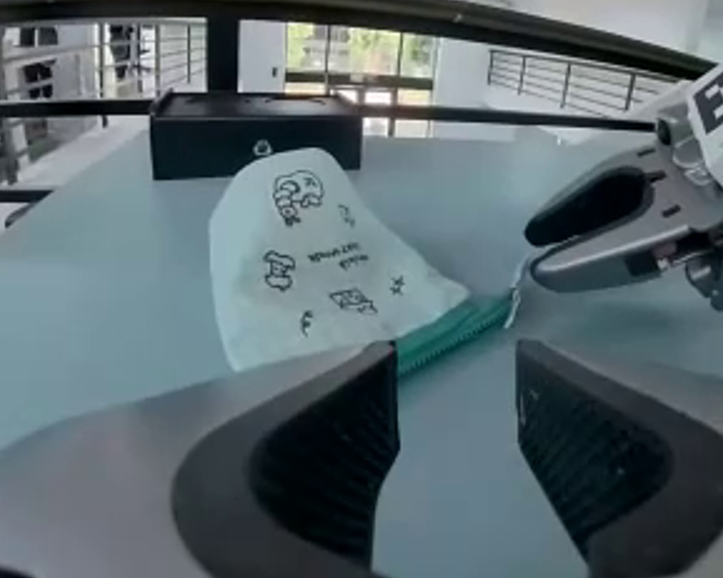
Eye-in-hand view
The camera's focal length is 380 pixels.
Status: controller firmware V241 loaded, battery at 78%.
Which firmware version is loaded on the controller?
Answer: The controller has firmware V241 loaded.
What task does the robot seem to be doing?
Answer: Handling a zippered pouch
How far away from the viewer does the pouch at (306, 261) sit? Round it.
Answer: around 24 centimetres
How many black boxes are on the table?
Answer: There is one black box on the table.
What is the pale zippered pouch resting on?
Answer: The table
